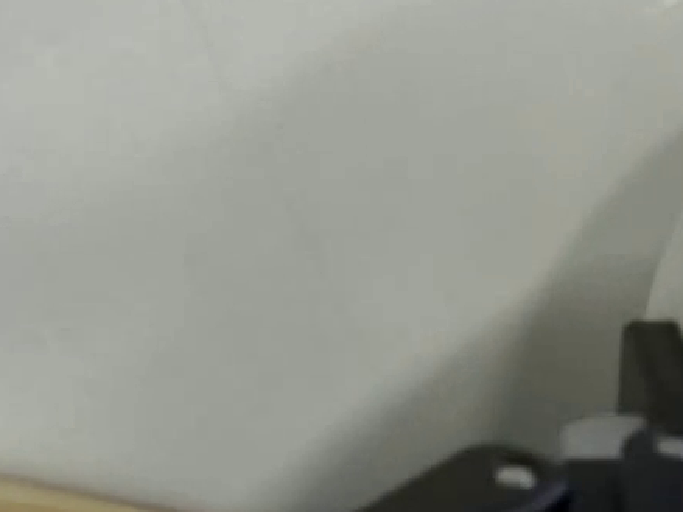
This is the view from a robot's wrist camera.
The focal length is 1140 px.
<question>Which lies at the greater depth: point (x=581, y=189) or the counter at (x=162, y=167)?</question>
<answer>point (x=581, y=189)</answer>
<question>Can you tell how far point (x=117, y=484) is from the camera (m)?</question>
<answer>0.171 meters</answer>
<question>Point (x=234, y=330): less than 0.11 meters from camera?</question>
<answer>no</answer>
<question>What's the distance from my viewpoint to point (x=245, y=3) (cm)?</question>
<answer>17.2 centimeters</answer>
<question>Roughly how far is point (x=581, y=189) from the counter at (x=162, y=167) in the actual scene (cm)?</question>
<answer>8.6 centimeters</answer>
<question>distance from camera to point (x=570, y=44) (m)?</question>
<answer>0.210 meters</answer>
